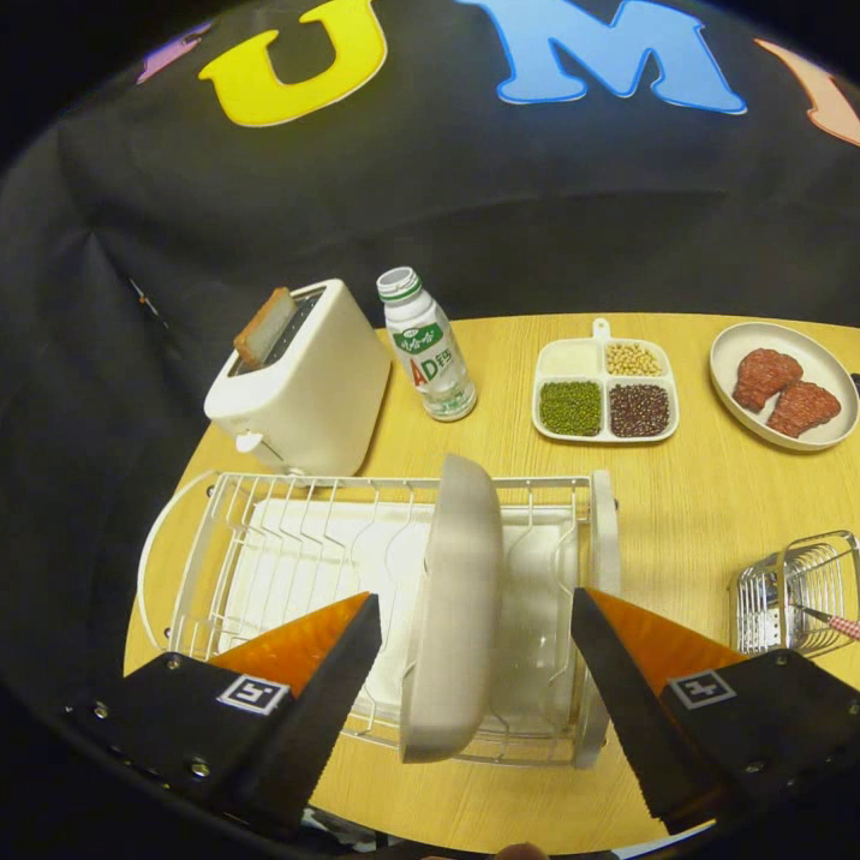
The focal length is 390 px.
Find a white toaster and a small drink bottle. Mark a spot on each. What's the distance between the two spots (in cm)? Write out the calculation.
White toaster: pixel (303, 380), depth ≈ 31.7 cm
Small drink bottle: pixel (428, 346), depth ≈ 34.5 cm
Gap in the image plane ≈ 11.4 cm
Depth gap = 34.5 - 31.7 = 2.8 cm
Total distance = √(gap in the image plane² + depth gap²) = √(11.4² + 2.8²) = 11.7 cm
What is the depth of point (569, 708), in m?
0.219
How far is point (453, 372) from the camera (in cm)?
38.0
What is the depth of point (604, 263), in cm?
48.6
